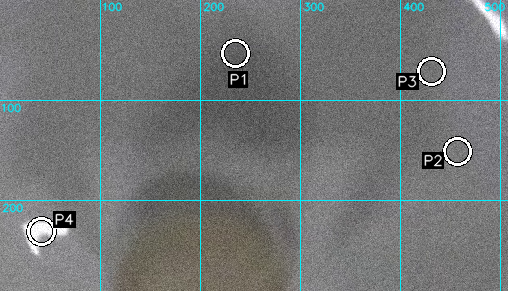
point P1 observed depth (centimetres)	24.8
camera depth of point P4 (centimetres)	23.1
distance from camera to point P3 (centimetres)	26.7
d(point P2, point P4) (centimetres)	20.5
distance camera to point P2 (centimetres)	27.5
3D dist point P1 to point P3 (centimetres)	9.6
